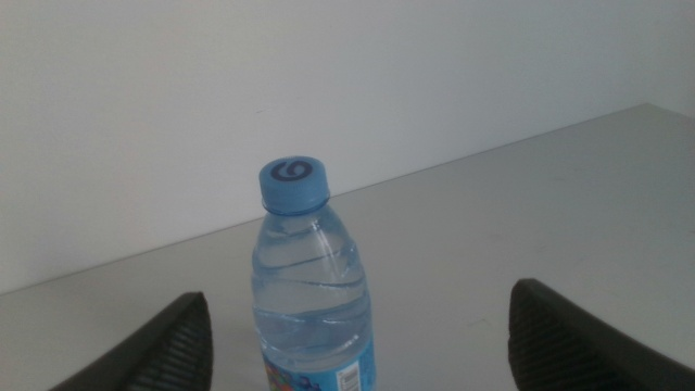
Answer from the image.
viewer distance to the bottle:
25.7 centimeters
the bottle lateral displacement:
2.2 centimeters to the left
